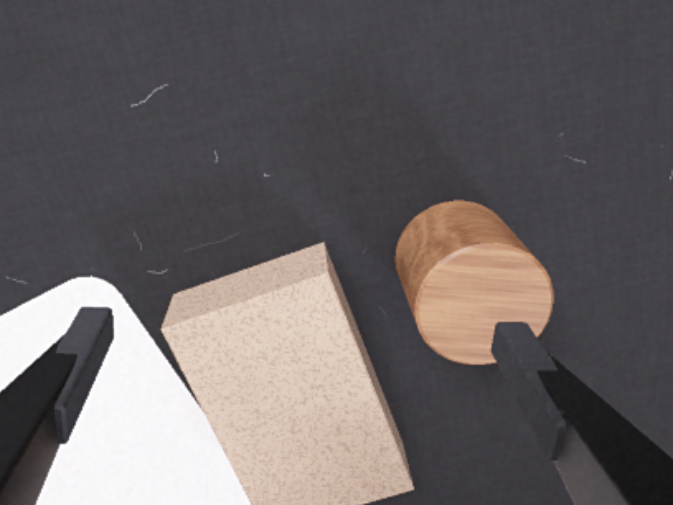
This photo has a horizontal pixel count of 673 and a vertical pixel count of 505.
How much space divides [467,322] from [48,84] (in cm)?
16.2

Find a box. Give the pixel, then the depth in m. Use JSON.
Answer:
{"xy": [289, 388], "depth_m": 0.230}

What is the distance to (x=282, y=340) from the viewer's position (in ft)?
0.73

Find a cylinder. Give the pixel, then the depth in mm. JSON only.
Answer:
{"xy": [469, 279], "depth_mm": 201}

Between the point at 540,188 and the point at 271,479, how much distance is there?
0.15 meters

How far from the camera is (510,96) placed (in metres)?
0.22

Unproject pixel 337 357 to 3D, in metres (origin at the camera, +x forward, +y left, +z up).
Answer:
(0.225, 0.000, -0.037)

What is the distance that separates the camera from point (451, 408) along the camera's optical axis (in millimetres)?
272

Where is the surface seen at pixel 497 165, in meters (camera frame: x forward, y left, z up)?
(0.229, -0.058, 0.031)

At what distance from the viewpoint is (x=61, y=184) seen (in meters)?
0.22

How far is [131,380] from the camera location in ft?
0.84

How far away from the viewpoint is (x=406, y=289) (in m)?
0.22

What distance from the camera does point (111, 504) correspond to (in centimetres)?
28.1

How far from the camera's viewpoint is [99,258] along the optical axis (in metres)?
0.23
